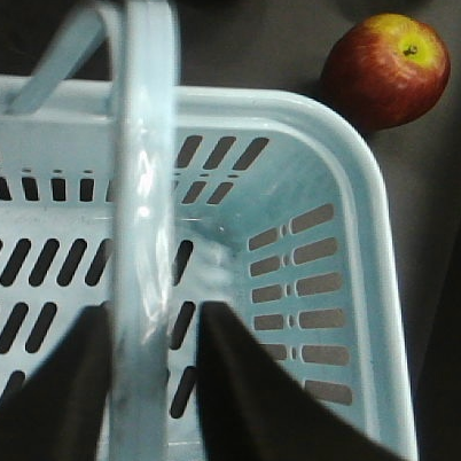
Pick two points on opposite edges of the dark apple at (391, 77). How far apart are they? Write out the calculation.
Actual size ≈ 7.3 cm
Endpoints: (346, 32), (426, 112)
Apparent size = sqrt((426 - 346)^2 + (112 - 32)^2) = 113 px
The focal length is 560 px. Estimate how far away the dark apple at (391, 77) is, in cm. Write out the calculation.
Distance = focal length * actual size / apparent size = 560 * 7.3 / 113 = 36.2 cm
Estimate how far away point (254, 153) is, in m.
0.291
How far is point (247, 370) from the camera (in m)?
0.094
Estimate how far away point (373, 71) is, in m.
0.352
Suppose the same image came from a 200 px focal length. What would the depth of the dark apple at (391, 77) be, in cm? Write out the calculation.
Distance = focal length * actual size / apparent size = 200 * 7.3 / 113 = 12.9 cm
